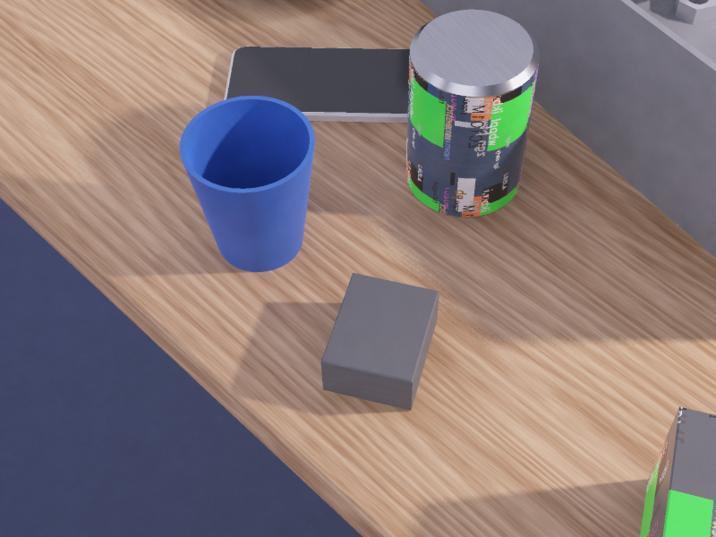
Distance of the cup at x=246, y=160 from camera < 47 inches? Reply YES or NO.
Answer: YES
Now find how far the can at x=469, y=111 is from the phone at x=326, y=80.
Answer: 6.8 inches
nearer the camera? the can at x=469, y=111 or the phone at x=326, y=80
Answer: the can
